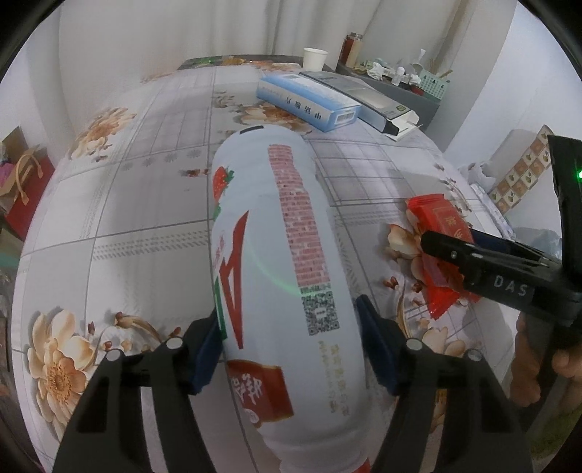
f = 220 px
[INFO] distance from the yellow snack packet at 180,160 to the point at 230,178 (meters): Can't see any yellow snack packet.
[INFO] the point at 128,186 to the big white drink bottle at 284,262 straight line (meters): 0.169
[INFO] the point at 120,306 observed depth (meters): 0.109
